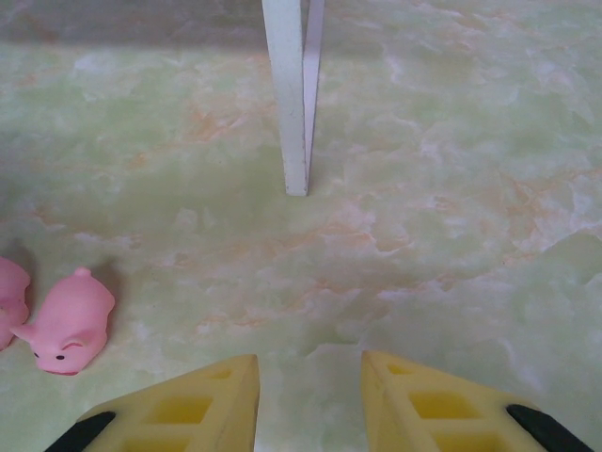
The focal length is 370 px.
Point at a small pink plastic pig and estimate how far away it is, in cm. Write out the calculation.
Pixel: (66, 336)
Endpoints: (45, 300), (98, 353)
Size in the image = sqrt((98 - 45)^2 + (353 - 300)^2) = 75 px
Actual size ≈ 3.5 cm
Depth = focal length * actual size / size in the image = 370 * 3.5 / 75 = 17.3 cm
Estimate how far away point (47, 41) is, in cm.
28.7
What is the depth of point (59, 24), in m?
0.295
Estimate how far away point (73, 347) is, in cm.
16.5
